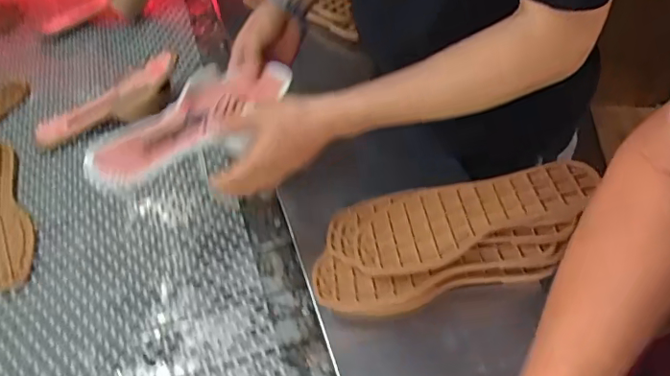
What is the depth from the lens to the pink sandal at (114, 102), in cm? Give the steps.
Edge pixels: (35, 141), (177, 58)
Real span parallel to the image plane ≈ 24.7 cm
Span in pixels = √((177 − 35)² + (141 − 58)²) = 164 px
Focal length ≈ 530 px
Depth = focal length × real span / span in pixels = 530 × 24.7 / 164 = 79.8 cm
